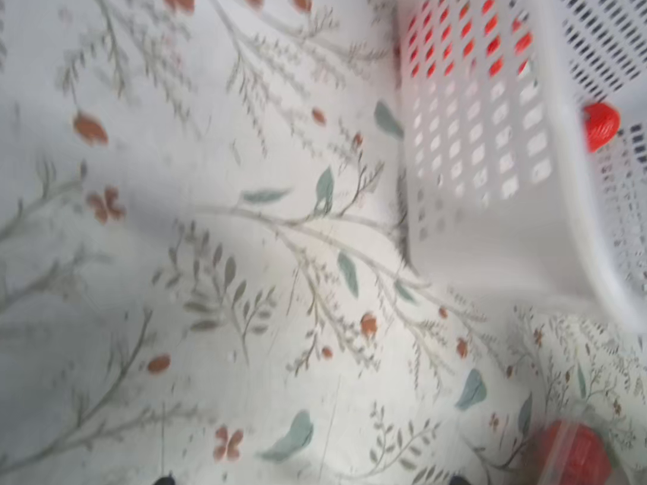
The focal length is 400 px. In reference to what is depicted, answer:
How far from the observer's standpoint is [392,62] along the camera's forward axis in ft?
0.875

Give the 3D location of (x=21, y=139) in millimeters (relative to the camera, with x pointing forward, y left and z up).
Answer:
(128, 98, 31)

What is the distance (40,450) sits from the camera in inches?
4.35

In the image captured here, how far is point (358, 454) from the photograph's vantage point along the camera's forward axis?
179 mm

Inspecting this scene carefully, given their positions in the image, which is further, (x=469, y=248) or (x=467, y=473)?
(x=467, y=473)

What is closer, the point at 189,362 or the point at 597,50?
the point at 189,362

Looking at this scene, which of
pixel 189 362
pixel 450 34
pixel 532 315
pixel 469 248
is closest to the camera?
pixel 189 362

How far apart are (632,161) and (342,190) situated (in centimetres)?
34.0

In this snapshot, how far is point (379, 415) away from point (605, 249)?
118 millimetres

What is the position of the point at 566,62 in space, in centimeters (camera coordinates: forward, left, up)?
(14.1, -8.1, 5.6)

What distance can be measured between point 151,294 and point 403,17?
0.221 m

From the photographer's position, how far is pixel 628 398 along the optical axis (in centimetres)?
38.0

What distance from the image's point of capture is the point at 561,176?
133 millimetres

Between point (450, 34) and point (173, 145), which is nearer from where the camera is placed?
point (173, 145)

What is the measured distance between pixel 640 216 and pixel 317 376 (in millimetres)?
376

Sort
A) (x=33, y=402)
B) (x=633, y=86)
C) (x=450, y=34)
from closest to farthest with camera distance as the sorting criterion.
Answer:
(x=33, y=402) < (x=450, y=34) < (x=633, y=86)

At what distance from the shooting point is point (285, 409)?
0.162m

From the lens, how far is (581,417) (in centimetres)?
31.6

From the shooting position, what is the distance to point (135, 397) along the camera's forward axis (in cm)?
12.9

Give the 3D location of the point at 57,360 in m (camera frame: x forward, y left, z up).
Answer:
(0.119, 0.083, -0.034)

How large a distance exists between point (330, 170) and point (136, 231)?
0.103m

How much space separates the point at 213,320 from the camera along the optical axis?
0.152 m

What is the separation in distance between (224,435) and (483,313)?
0.615 ft
